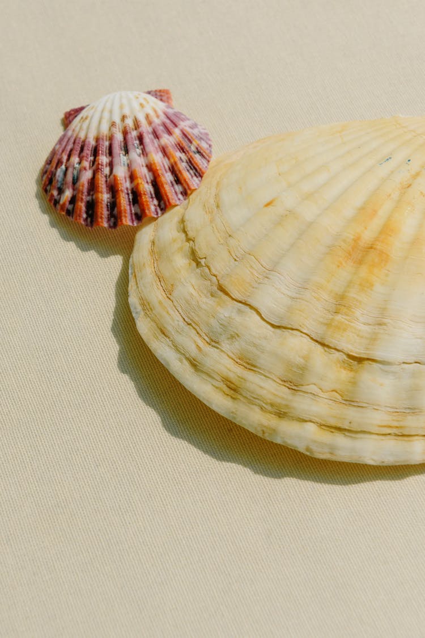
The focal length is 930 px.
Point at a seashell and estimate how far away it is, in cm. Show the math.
Location: (126, 159)
Endpoints: (42, 189), (205, 131)
Size in pixels = √((205 - 42)² + (189 - 131)²) = 173 px
True size ≈ 4.1 cm
Distance from the camera = focal length × true size / size in pixels = 930 × 4.1 / 173 = 22.0 cm
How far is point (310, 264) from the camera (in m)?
0.195
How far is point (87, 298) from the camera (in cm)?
22.3
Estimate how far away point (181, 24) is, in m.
0.255
